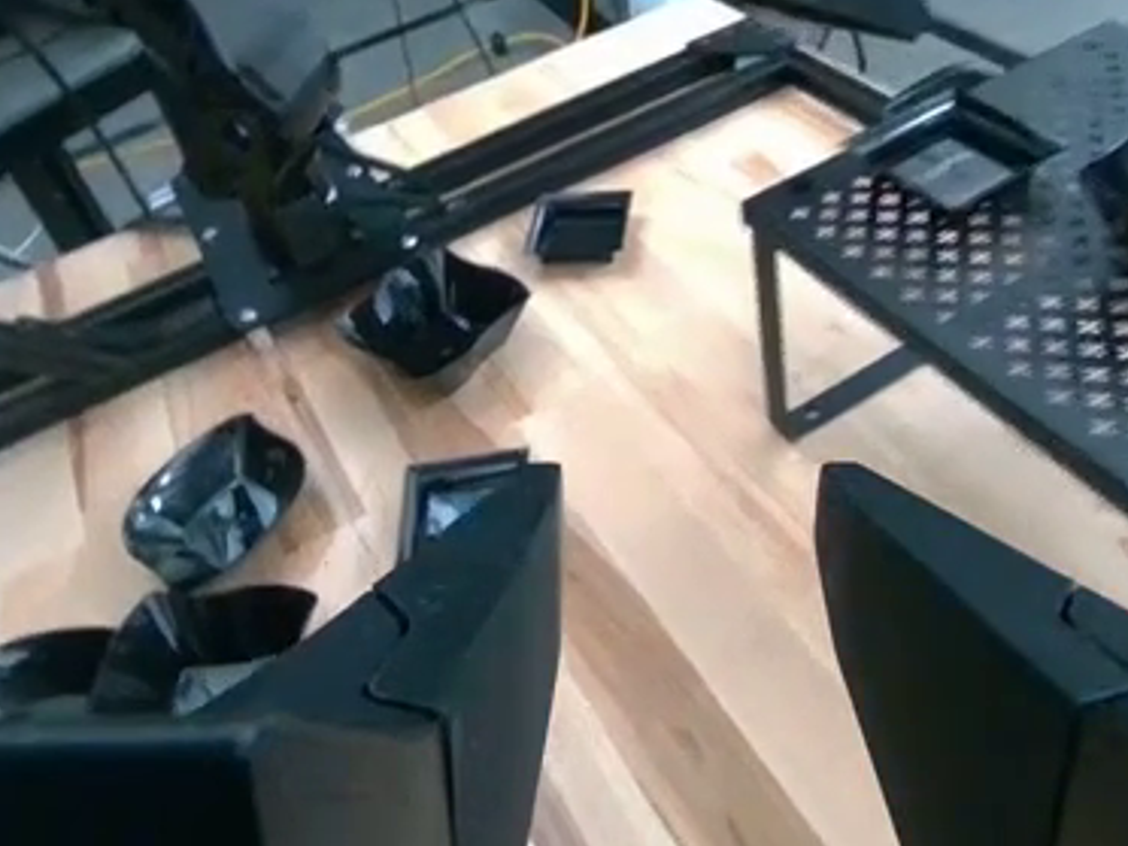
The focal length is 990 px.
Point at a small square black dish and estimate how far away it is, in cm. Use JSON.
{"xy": [574, 219], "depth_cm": 63.2}
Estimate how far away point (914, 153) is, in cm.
41.4
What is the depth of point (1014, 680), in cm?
6.4
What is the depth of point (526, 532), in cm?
8.5
